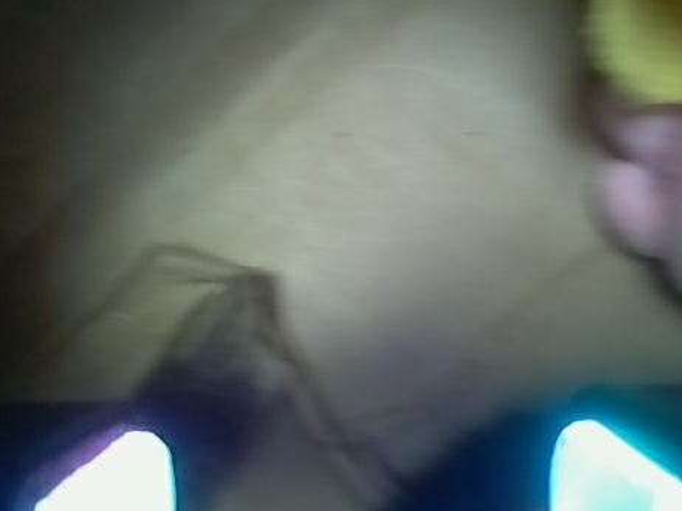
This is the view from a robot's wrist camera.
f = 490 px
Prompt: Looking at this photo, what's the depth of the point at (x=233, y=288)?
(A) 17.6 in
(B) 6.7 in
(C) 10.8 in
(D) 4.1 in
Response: (D) 4.1 in

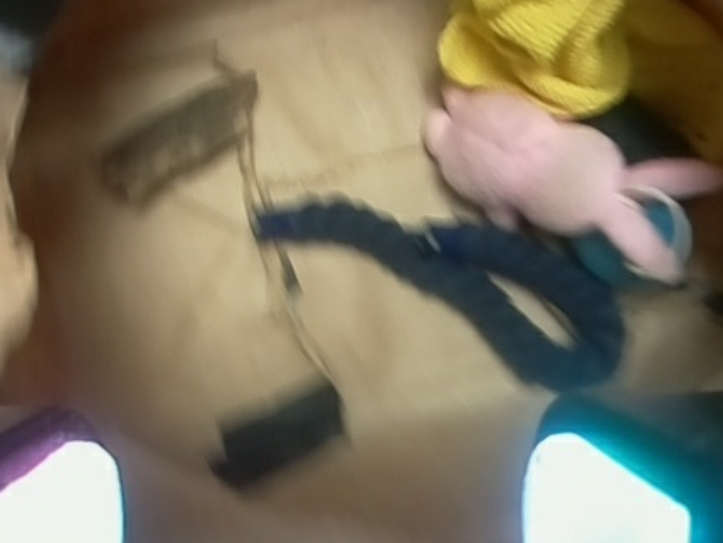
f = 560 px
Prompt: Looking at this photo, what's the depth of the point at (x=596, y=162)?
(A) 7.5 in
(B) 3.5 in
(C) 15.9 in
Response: (A) 7.5 in

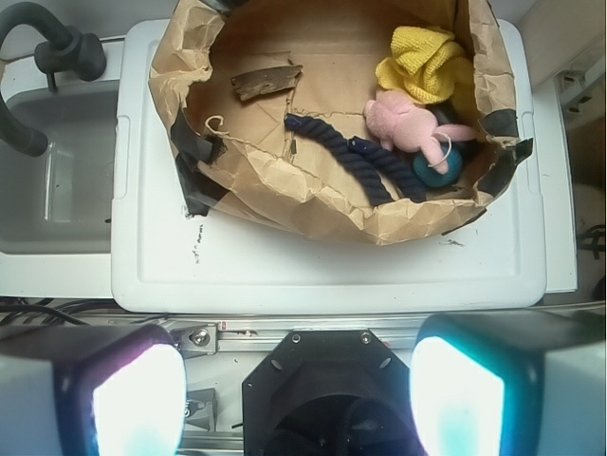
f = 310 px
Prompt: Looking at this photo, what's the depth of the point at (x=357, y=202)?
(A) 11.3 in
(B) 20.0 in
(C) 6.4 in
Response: (A) 11.3 in

